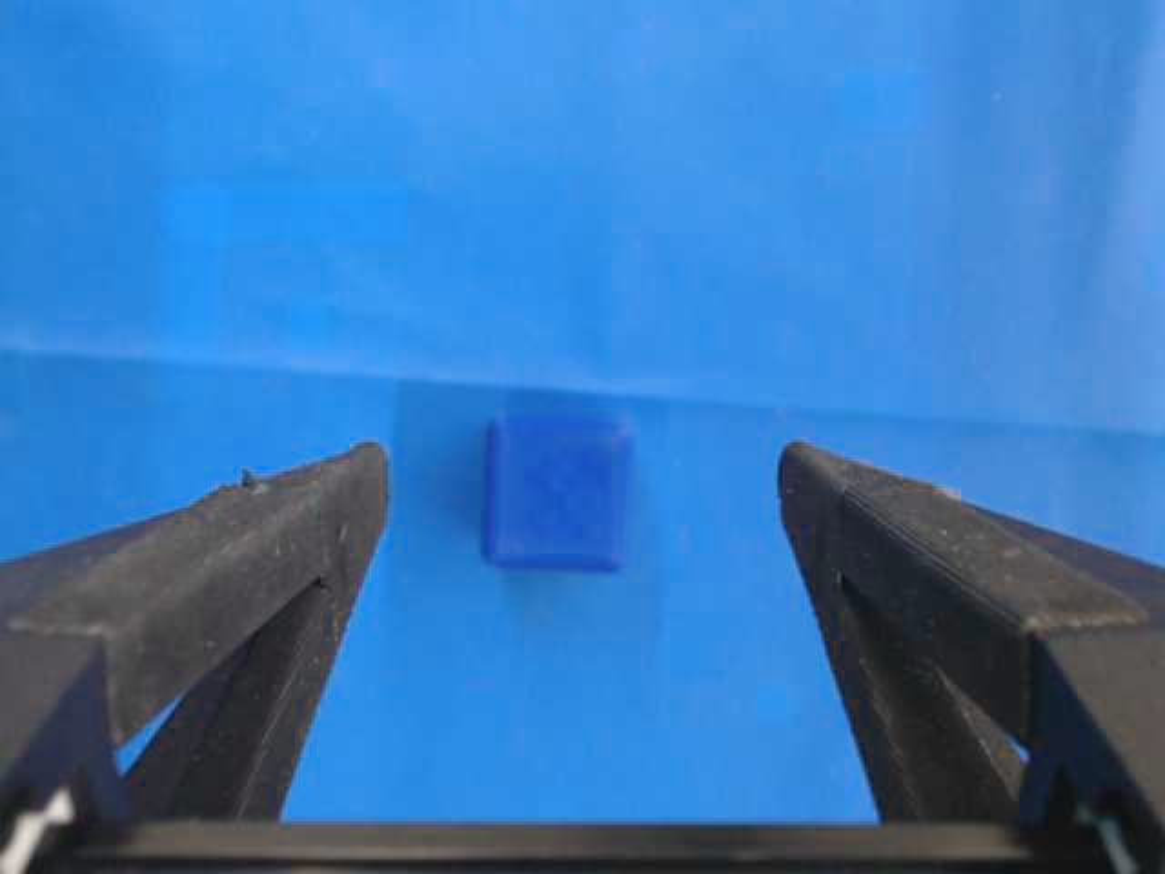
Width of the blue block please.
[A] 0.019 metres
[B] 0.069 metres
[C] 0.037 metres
[C] 0.037 metres
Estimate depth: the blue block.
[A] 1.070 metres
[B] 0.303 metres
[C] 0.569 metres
[B] 0.303 metres
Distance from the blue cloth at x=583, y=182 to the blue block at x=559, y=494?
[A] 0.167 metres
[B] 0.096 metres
[B] 0.096 metres
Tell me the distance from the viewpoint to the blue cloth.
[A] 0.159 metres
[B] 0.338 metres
[B] 0.338 metres
